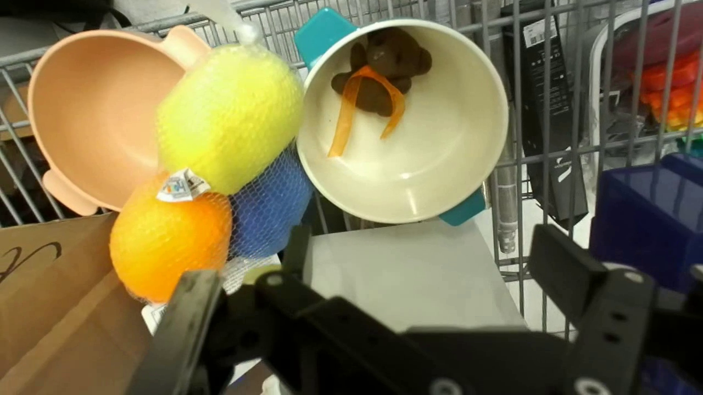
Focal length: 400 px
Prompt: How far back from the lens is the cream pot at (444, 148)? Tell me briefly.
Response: Close to 0.285 meters.

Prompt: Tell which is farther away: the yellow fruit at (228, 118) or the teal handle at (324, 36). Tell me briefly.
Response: That would be the teal handle.

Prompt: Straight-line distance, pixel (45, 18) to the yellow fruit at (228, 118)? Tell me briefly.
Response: Around 0.897 meters.

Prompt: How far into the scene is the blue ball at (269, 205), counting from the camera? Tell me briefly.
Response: Close to 0.240 meters.

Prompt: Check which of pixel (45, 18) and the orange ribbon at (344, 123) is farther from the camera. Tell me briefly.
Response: The more distant is pixel (45, 18).

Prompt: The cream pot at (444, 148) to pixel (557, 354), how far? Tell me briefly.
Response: It comes to 0.211 meters.

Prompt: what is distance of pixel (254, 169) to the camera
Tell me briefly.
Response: About 0.212 meters.

